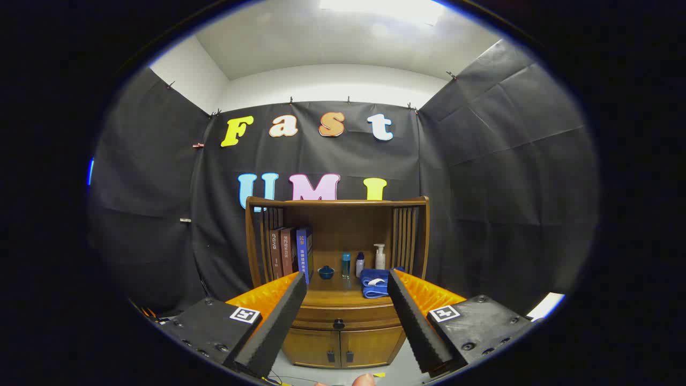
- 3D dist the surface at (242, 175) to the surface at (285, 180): 14.0 inches.
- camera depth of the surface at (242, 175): 44.5 inches.
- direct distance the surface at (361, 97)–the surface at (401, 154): 28.7 inches.
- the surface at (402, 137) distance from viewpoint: 49.9 inches.
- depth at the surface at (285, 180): 45.5 inches.
